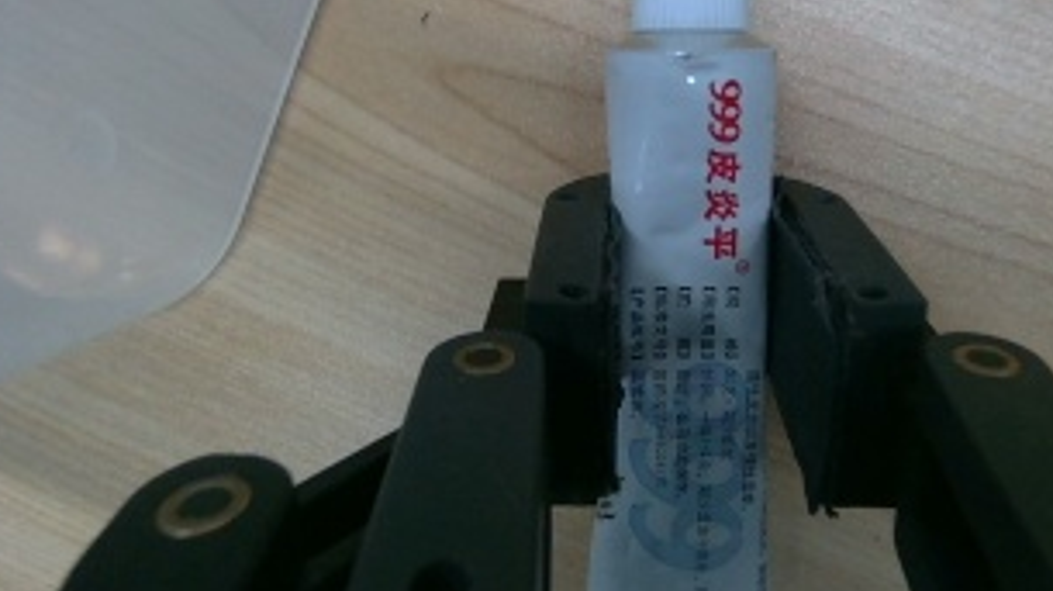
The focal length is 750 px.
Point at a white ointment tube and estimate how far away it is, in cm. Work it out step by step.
Pixel: (688, 243)
Edge pixels: (620, 248), (768, 251)
Apparent span = √((768 - 620)² + (251 - 248)²) = 148 px
Physical span ≈ 1.6 cm
Depth = focal length · physical span / apparent span = 750 · 1.6 / 148 = 8.1 cm
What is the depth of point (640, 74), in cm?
7.9
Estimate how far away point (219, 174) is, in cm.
11.7
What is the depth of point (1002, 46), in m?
0.105
